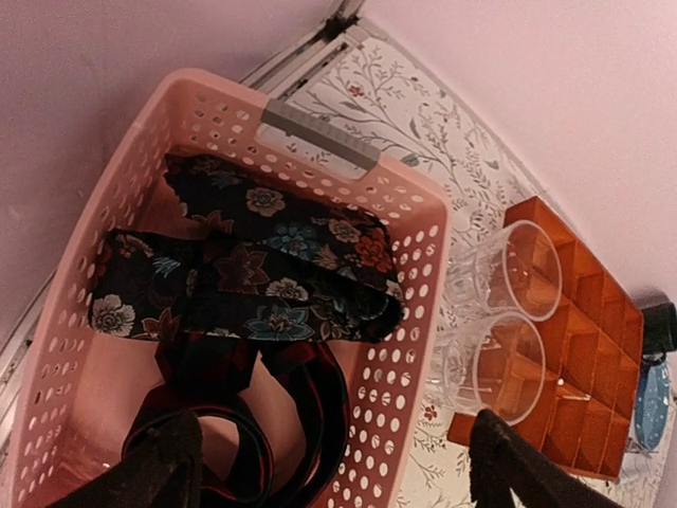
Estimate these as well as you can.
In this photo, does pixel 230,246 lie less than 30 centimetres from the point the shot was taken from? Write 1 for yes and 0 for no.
1
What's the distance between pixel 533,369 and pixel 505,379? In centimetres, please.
2.7 centimetres
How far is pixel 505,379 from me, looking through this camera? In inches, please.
10.5 inches
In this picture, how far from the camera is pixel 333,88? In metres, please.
0.340 metres
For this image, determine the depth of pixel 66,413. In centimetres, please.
17.2 centimetres
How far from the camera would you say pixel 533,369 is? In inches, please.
9.9 inches
